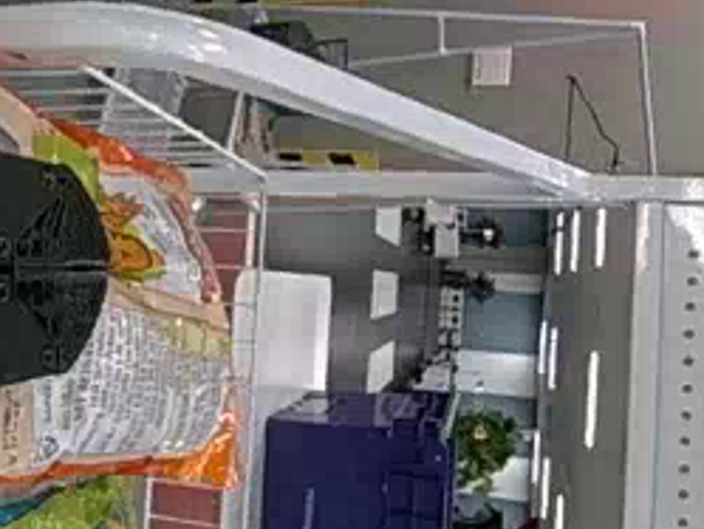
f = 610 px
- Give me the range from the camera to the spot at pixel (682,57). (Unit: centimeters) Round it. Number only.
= 192
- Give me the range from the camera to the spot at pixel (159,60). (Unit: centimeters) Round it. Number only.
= 19
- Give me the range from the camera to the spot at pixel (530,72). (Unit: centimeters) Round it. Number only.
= 200
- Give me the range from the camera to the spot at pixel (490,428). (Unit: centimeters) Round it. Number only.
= 829
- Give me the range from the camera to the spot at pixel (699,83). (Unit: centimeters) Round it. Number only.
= 191
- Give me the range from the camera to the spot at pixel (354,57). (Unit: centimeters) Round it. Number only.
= 213
